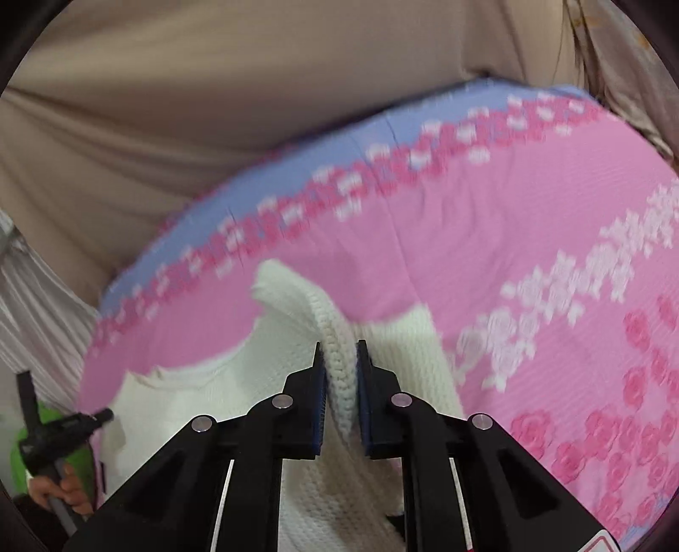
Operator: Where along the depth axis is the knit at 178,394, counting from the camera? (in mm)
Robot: 256mm
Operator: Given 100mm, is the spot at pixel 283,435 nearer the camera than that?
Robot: yep
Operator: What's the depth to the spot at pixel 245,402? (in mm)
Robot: 209mm
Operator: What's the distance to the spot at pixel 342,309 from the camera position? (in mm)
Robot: 246mm
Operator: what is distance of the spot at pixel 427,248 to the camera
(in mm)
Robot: 245mm
